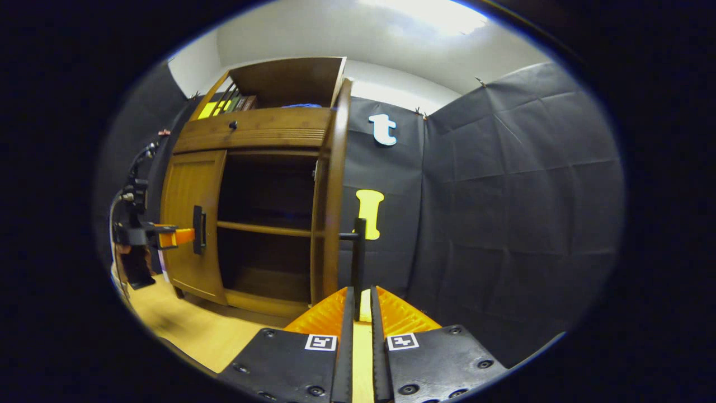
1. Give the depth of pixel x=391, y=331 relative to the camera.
0.072 m
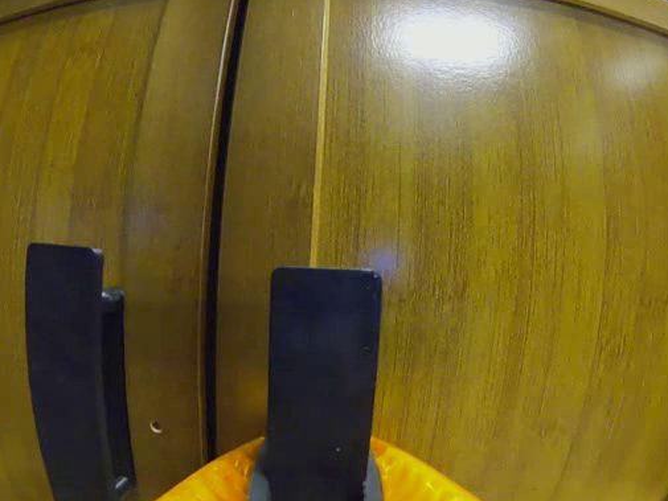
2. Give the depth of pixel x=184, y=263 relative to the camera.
0.148 m
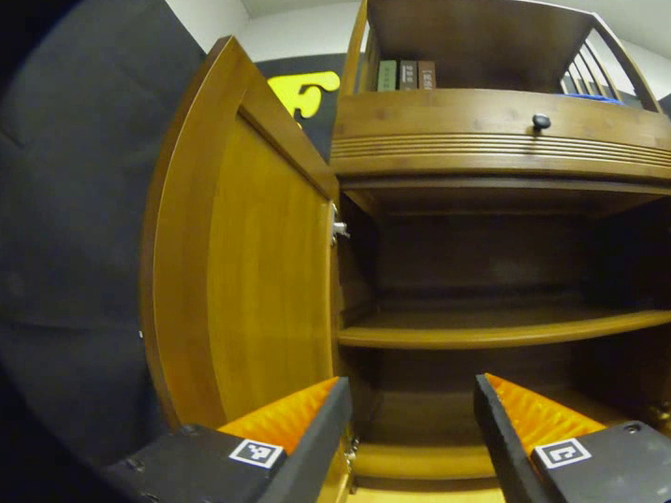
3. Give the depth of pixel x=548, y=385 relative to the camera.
0.570 m
